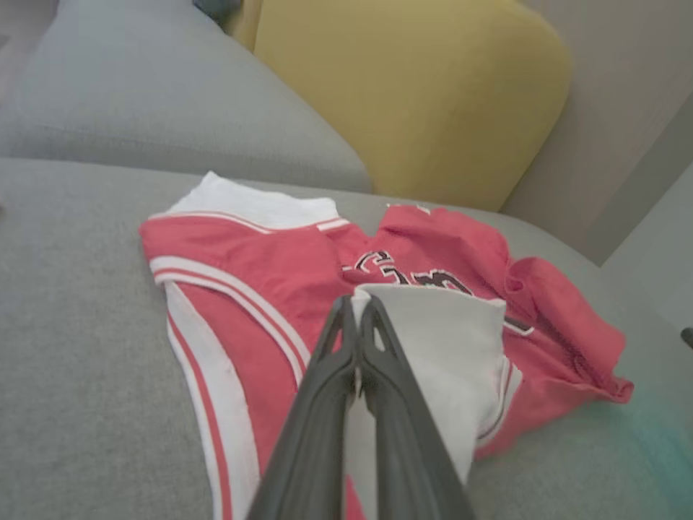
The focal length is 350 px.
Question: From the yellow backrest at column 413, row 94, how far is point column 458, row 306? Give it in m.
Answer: 0.609

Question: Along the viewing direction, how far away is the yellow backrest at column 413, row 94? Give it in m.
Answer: 0.651

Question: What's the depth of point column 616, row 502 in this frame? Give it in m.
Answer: 0.202

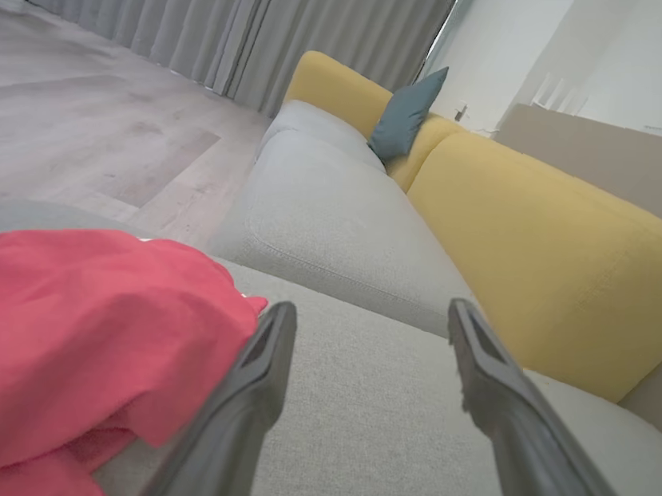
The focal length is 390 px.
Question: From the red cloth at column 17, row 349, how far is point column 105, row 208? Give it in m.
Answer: 1.119

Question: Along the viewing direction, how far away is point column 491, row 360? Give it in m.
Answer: 0.077

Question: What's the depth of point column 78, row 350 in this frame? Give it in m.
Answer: 0.185

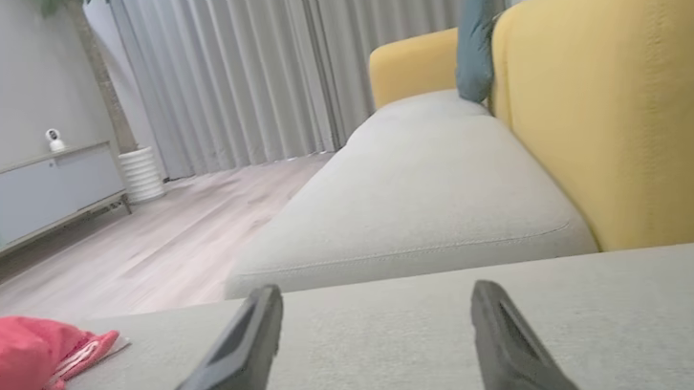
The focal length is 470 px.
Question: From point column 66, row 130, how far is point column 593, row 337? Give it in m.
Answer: 3.673

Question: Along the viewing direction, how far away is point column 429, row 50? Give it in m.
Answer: 2.816

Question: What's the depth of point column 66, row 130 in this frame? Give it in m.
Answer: 3.306

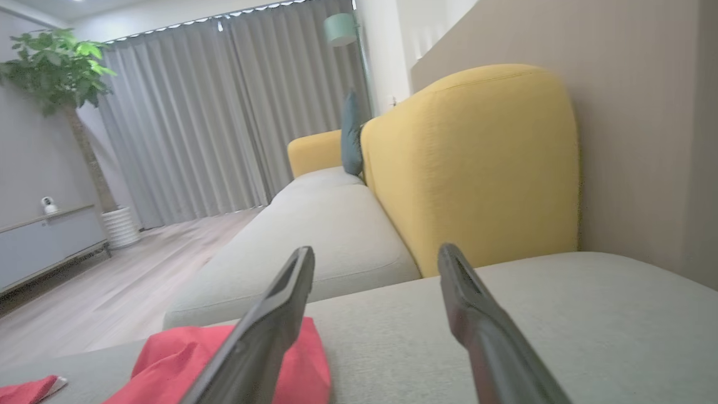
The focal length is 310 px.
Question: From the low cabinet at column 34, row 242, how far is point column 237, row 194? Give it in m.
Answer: 1.910

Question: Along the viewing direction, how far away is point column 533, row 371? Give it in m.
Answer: 0.058

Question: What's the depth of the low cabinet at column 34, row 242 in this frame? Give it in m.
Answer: 2.115

